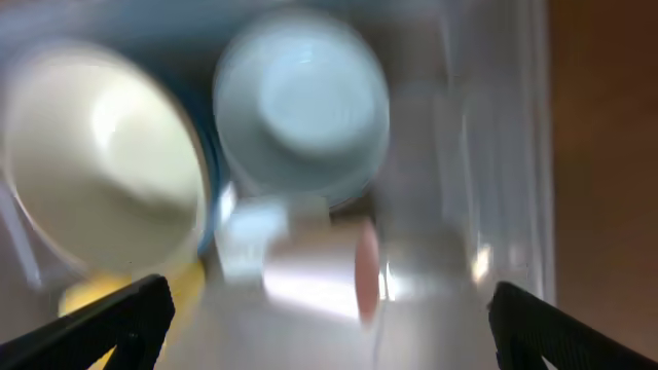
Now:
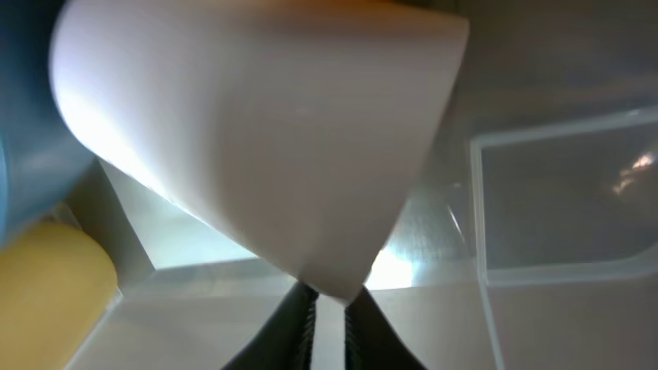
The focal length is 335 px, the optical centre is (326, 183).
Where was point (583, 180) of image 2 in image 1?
[439, 201]
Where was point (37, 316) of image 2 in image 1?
[188, 280]
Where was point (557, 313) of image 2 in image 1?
[452, 277]
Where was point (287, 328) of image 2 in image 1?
on the gripper
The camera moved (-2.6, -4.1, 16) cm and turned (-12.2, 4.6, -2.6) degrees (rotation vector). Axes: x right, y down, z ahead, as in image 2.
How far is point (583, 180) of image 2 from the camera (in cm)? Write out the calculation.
Match in image 1: (439, 201)
Lens distortion: small
Corrected for the turn = (439, 201) rotated by (12.2, -4.6, 2.6) degrees = (411, 134)
Disparity in x = 411 - 583 = -172 px
Pixels from centre = 411 - 326 = 85 px
Depth = (focal length · move right - pixels from centre · move ahead) / disparity = (335 · (-2.6) - 85 · 16) / (-172) = (-871 - 1360) / (-172) = -2231 / (-172) = 13.0 cm
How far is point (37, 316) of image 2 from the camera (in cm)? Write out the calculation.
Match in image 1: (188, 280)
Lens distortion: small
Corrected for the turn = (188, 280) rotated by (12.2, -4.6, 2.6) degrees = (158, 201)
Disparity in x = 158 - 37 = 121 px
Pixels from centre = 158 - 326 = -168 px
Depth = (focal length · move right - pixels from centre · move ahead) / disparity = (335 · (-2.6) - (-168) · 16) / 121 = (-871 - (-2688)) / 121 = 1817 / 121 = 15.0 cm
